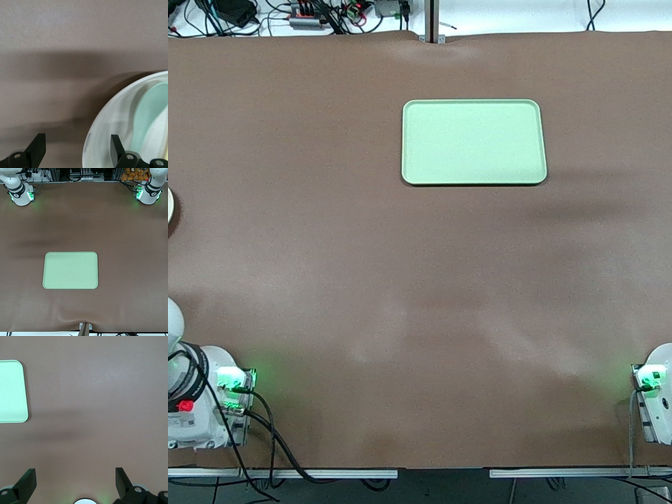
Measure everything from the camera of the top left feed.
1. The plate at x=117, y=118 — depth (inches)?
7.2 inches.
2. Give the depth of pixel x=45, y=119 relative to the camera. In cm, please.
17.3 centimeters.
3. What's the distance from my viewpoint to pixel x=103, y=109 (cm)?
16.8 centimeters.
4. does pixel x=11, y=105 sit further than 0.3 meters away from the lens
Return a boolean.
False
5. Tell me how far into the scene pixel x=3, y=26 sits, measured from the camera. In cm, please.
14.6 centimeters.
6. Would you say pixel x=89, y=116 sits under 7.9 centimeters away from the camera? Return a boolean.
False
